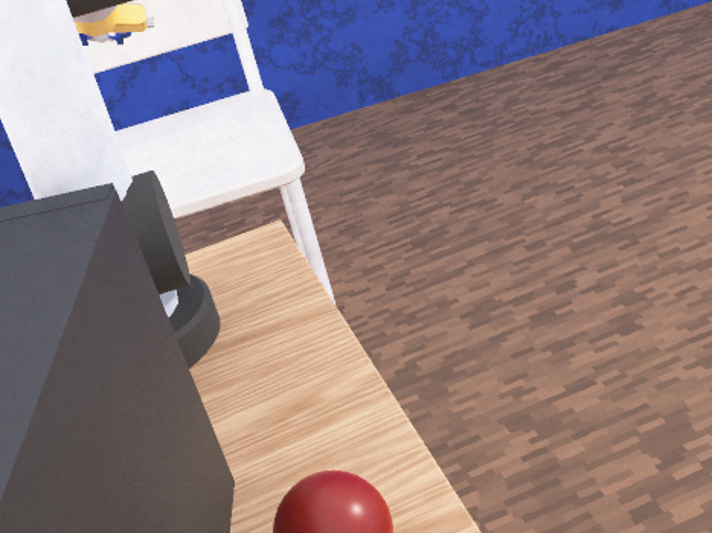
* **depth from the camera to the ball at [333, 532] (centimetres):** 50.9
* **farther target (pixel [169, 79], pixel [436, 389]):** pixel [169, 79]
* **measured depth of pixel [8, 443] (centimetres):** 35.8
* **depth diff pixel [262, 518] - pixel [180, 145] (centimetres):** -125.8
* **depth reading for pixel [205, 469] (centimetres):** 58.0
